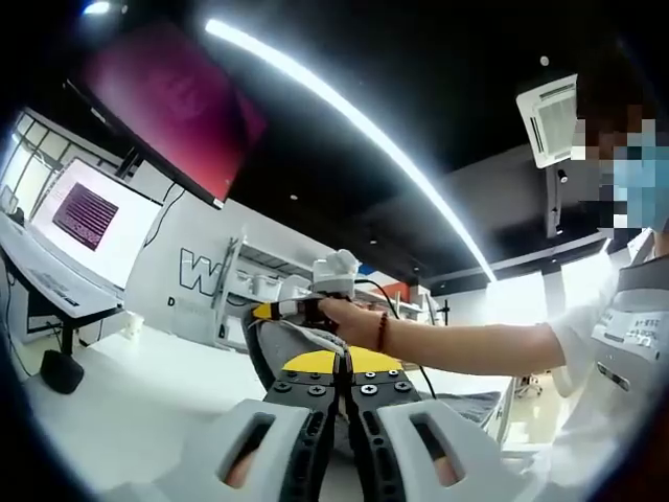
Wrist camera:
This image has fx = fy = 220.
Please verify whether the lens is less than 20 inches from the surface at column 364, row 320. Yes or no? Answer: Yes.
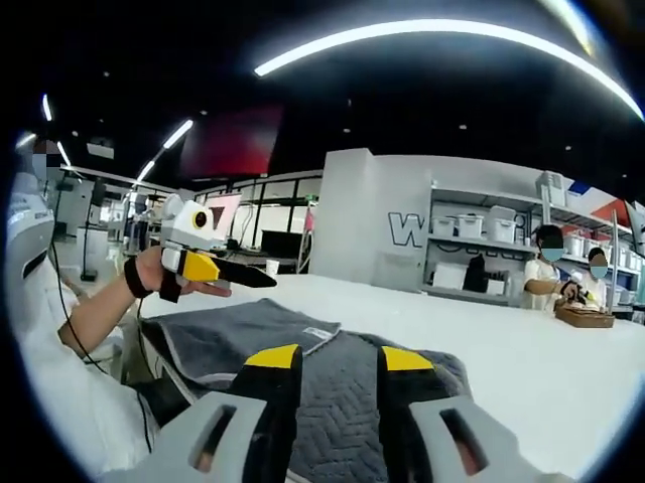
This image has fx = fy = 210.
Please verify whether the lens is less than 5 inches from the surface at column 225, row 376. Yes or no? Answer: No.
